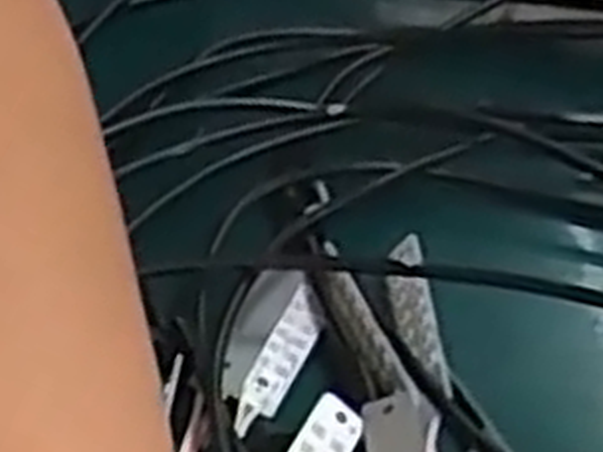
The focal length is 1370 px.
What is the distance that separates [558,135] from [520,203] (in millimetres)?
27

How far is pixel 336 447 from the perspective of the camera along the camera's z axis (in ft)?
0.99

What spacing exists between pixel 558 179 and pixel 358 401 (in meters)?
0.12

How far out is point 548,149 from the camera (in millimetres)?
404

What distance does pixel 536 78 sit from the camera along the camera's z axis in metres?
0.43

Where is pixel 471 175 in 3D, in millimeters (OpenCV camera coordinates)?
(48, -14, 401)

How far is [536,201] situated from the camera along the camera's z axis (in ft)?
1.29

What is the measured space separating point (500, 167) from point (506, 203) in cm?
1.3

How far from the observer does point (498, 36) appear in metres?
0.46

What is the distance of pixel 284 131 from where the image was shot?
40.1 cm

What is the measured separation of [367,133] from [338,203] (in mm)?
40

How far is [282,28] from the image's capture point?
0.47 m

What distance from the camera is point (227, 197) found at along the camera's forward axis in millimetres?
376

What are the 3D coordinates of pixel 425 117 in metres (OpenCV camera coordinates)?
(0.036, -0.032, 0.417)

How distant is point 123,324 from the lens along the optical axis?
0.22 metres

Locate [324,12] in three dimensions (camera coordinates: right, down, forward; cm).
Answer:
(0.7, -7.3, 48.0)
